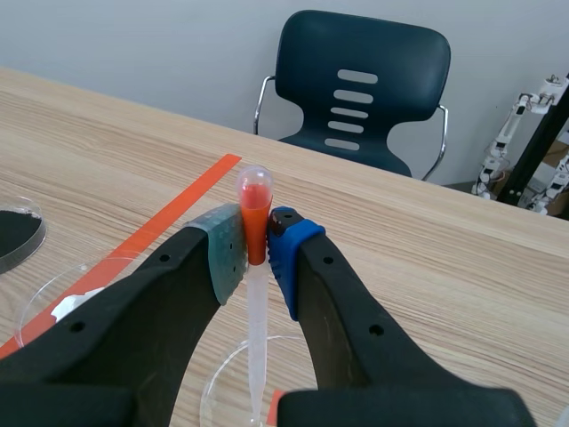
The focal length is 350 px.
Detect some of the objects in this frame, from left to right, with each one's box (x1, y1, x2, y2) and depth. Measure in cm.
orange tape strip: [0, 154, 241, 359], 25.2 cm
clear petri dish: [0, 196, 46, 274], 27.9 cm
black powder: [0, 210, 41, 258], 27.5 cm
clear petri dish: [14, 255, 146, 347], 22.0 cm
white powder: [51, 287, 104, 322], 21.4 cm
clear petri dish: [200, 334, 317, 427], 19.4 cm
dark blue chair: [253, 11, 451, 181], 95.3 cm

